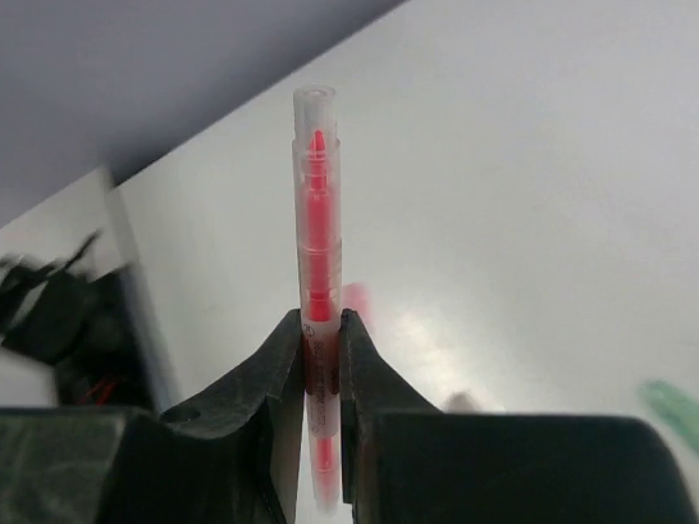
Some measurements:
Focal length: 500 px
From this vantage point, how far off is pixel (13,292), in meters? roughly 0.397m
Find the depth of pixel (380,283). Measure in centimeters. roughly 47.2cm
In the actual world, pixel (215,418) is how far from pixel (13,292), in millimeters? roughly 411mm
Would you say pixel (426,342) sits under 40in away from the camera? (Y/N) Y
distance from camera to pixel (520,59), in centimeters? roughly 56.0cm
